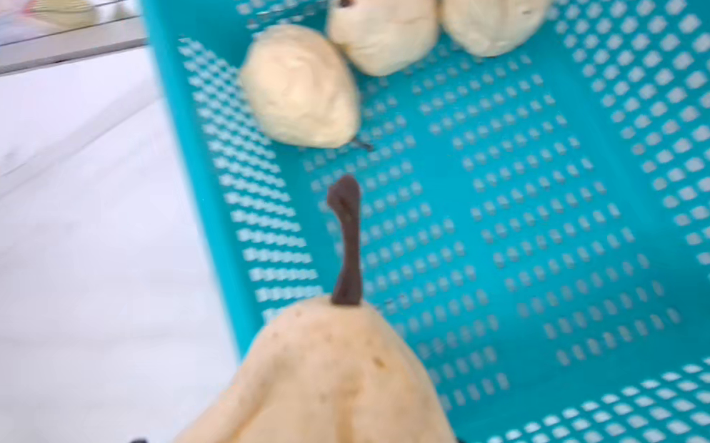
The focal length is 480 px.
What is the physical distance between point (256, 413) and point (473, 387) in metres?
0.251

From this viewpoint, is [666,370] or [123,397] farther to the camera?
[123,397]

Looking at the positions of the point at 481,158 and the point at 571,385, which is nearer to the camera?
the point at 571,385

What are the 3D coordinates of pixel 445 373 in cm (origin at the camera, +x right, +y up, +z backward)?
(5.2, -8.6, -30.6)

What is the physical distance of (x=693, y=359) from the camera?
0.916 feet

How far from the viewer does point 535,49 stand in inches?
12.92

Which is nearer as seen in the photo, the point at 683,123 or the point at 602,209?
the point at 683,123

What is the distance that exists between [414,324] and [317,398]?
244mm

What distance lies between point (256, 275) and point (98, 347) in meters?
0.180

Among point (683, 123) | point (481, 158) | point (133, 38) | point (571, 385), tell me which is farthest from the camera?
point (133, 38)

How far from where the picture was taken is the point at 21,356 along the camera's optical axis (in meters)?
0.347

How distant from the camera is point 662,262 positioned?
0.298 metres

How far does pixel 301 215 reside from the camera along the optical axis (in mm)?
329

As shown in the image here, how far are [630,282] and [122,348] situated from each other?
33.5 cm

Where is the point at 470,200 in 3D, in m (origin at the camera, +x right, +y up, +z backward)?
(0.072, 0.014, -0.320)

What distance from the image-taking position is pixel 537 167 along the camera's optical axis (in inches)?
12.52

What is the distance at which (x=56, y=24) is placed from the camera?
16.09 inches

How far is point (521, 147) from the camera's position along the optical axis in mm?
322

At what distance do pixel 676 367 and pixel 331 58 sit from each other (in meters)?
0.247

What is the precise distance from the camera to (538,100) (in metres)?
0.325

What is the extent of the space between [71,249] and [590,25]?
0.388 m

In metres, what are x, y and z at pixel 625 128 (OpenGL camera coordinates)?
(0.154, 0.051, -0.298)

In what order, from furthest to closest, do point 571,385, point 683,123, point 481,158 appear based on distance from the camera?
point 481,158, point 571,385, point 683,123
